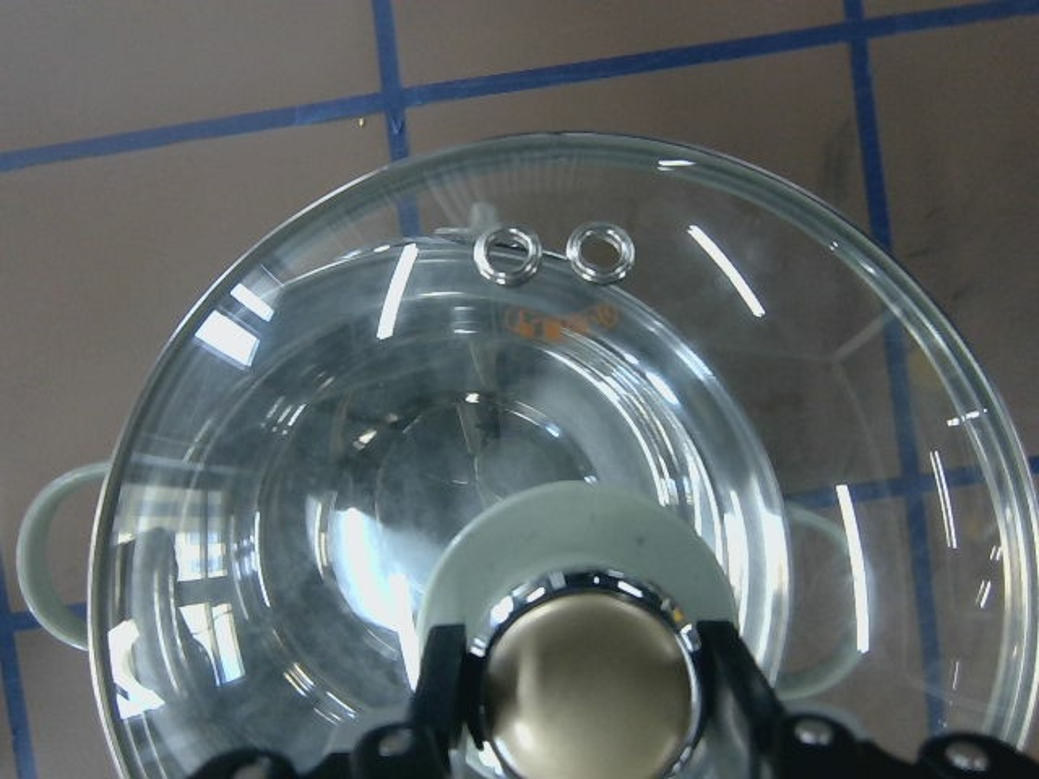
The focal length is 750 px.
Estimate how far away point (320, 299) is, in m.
0.215
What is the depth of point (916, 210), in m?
0.381
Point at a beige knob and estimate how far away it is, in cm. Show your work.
Pixel: (590, 685)
Edge pixels: (486, 685), (690, 685)
Size in pixels = 690 − 486 = 204 px
Real size ≈ 3.7 cm
Distance from the camera = focal length × real size / size in pixels = 750 × 3.7 / 204 = 13.6 cm
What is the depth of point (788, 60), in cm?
38.0
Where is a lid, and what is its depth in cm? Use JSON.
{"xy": [637, 317], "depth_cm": 25.1}
